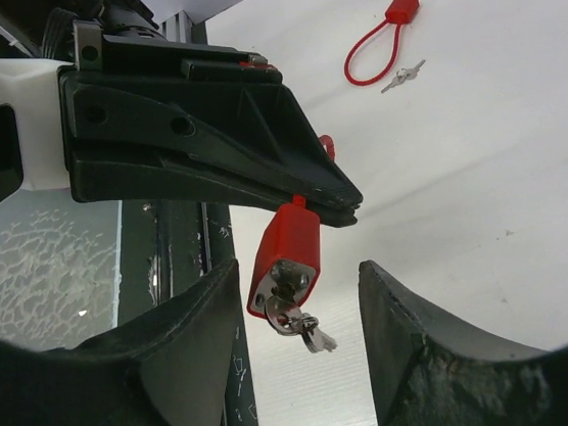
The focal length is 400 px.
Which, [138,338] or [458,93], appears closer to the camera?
[138,338]

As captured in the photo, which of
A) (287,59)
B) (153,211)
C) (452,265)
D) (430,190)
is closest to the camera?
(452,265)

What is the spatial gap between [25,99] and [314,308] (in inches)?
11.60

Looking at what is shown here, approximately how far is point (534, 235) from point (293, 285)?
0.280m

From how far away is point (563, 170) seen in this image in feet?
1.137

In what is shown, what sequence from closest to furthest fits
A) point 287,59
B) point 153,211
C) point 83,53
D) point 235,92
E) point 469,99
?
point 83,53
point 235,92
point 469,99
point 153,211
point 287,59

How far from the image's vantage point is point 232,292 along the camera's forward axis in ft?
0.425

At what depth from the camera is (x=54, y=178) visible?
7.00 inches

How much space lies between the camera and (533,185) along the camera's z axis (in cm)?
35.2

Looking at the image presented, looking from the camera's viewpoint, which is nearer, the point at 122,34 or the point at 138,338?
the point at 138,338

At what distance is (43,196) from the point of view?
67.5 cm

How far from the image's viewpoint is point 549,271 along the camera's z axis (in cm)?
31.5

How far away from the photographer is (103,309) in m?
0.499

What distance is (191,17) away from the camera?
2.570 ft

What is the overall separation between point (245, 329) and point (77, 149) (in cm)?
30.1

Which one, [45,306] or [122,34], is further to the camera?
[45,306]

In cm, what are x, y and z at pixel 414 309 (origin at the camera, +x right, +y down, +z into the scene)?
(3.1, 2.3, 9.3)

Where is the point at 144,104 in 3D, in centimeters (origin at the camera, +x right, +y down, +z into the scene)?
(-5.4, -4.2, 15.9)

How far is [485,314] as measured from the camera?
321 millimetres

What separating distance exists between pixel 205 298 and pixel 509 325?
0.976 ft

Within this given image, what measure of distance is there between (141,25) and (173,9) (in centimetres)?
59.8

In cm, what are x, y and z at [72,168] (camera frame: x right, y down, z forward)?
(-8.9, -1.9, 17.1)

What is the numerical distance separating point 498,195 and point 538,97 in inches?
4.63
